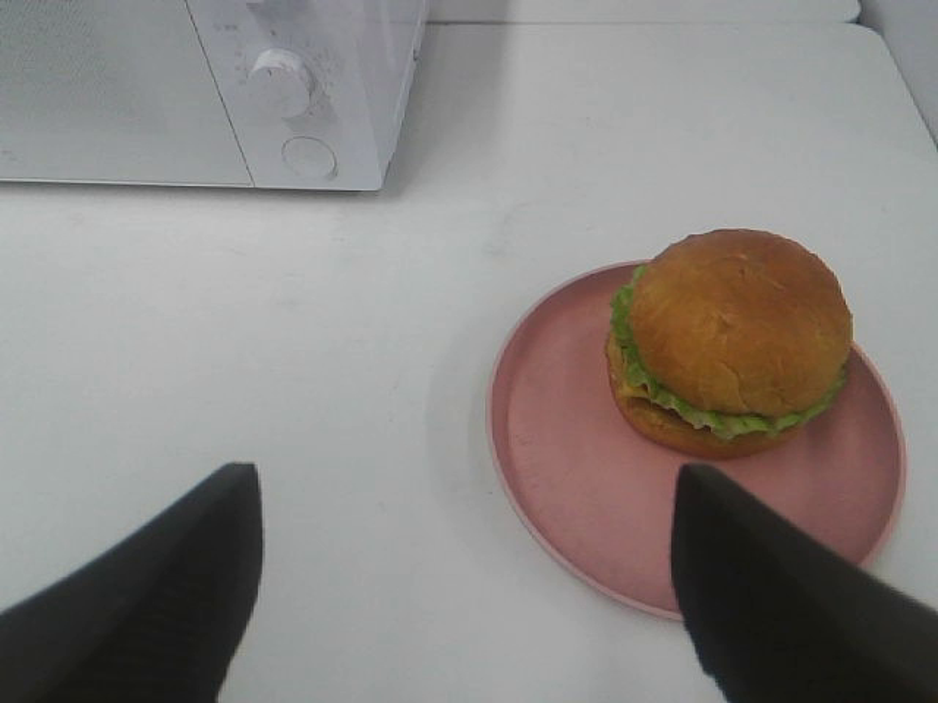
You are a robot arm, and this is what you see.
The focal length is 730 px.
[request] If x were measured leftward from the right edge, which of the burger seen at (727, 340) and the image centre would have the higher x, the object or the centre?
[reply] The centre.
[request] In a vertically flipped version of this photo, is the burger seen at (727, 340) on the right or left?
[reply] Right.
